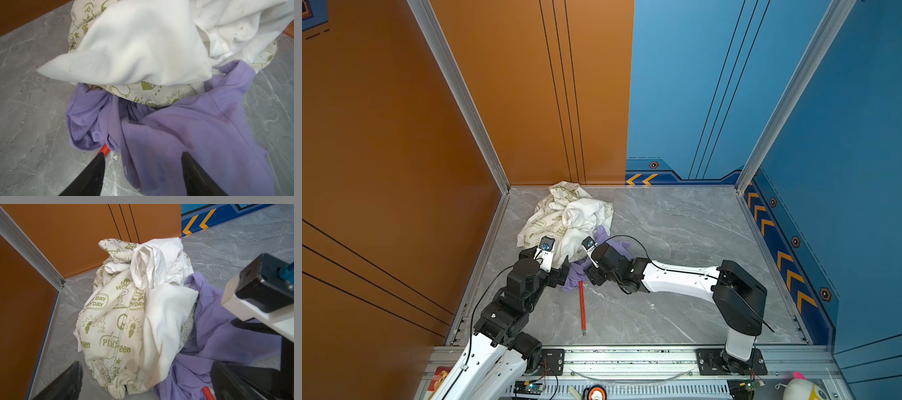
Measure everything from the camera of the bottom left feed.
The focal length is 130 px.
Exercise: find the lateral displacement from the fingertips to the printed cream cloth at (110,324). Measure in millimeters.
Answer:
75 millimeters left
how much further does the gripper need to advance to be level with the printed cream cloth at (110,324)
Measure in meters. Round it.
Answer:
0.15 meters
